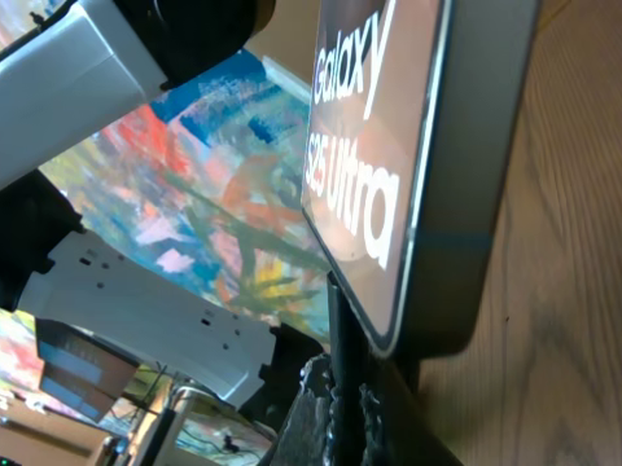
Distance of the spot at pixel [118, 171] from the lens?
About 111.3 cm
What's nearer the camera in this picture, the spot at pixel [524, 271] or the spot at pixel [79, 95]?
The spot at pixel [79, 95]
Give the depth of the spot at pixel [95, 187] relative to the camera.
About 117.5 cm
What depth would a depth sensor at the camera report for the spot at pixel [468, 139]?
About 3.9 cm
